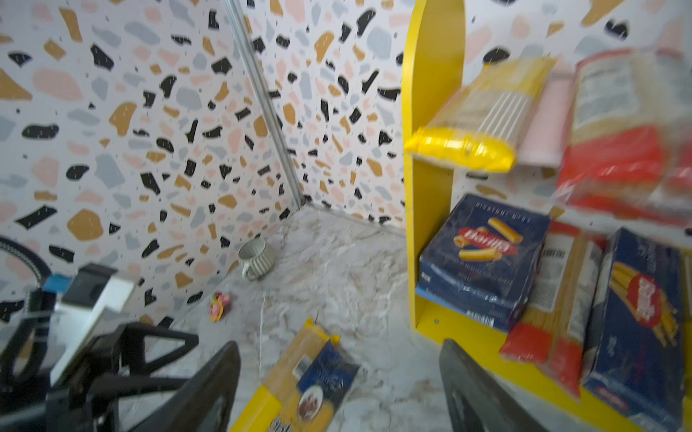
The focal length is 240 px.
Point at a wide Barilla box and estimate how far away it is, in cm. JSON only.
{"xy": [479, 258], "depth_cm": 37.4}
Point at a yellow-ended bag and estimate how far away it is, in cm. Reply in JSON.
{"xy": [474, 132], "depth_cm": 20.4}
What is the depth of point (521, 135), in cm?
22.1
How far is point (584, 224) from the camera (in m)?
0.466
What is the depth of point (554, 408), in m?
0.387
